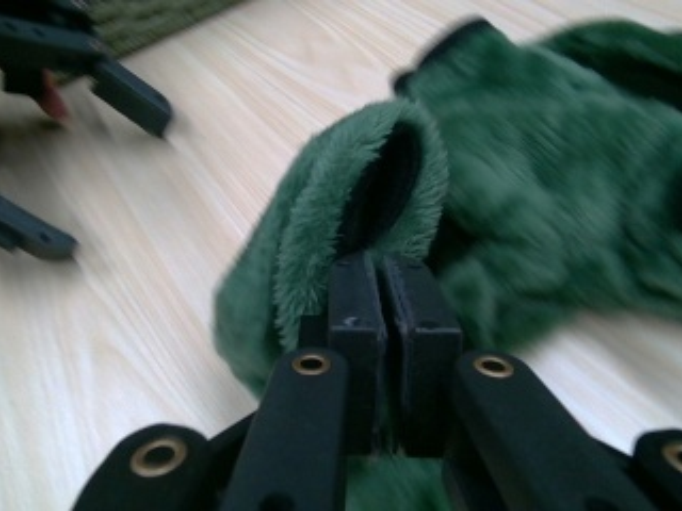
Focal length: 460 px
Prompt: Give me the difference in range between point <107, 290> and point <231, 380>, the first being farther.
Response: roughly 2.8 cm

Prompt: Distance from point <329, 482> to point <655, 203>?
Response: roughly 13.6 cm

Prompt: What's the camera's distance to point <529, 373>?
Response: roughly 6.8 cm

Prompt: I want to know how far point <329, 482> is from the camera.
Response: roughly 4.8 cm

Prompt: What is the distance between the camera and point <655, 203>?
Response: roughly 13.9 cm

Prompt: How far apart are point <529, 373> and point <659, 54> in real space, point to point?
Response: roughly 17.5 cm

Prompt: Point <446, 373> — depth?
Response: roughly 7.5 cm

